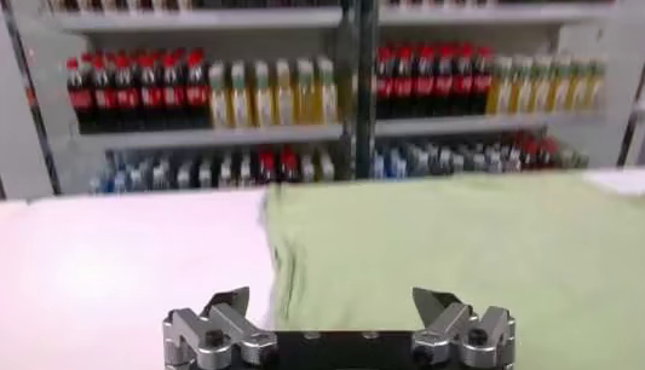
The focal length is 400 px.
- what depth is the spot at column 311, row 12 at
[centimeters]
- Somewhere near 124.3 cm.
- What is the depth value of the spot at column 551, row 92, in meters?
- It's 1.453 m away.
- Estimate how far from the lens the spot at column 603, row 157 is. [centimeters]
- Maybe 155.2 cm.
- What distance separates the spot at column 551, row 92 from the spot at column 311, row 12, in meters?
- Estimated: 0.897 m.
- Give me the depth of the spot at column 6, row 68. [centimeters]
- That's 167.6 cm.
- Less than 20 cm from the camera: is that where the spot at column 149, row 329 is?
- no
